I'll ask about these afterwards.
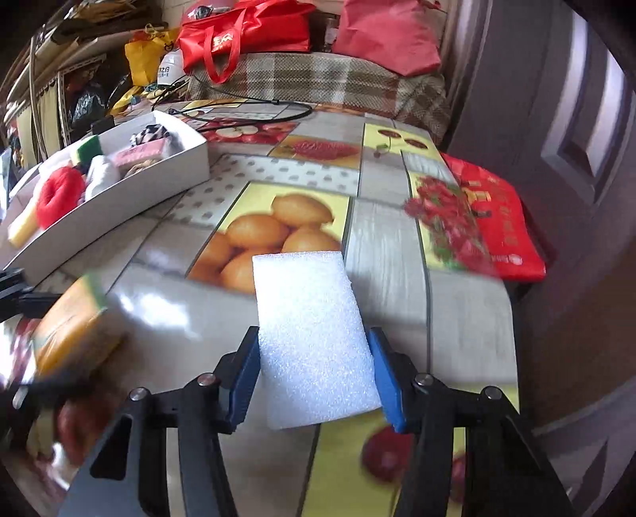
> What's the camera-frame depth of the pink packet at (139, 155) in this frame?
0.191 m
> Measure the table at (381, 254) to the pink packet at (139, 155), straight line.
0.261 m
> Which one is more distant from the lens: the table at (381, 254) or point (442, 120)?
point (442, 120)
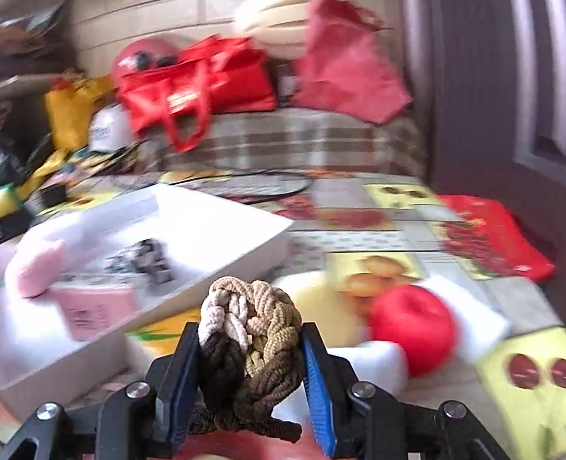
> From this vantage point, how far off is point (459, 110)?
0.656 m
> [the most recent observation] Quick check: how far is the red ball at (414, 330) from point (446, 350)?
0.026 m
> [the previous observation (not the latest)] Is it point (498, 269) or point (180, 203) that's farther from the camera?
point (498, 269)
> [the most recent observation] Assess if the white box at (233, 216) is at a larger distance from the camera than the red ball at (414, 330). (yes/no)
yes
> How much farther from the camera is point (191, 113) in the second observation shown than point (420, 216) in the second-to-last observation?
0.508 m
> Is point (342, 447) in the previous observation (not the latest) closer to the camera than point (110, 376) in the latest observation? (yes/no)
yes
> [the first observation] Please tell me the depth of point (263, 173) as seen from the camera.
0.229 m
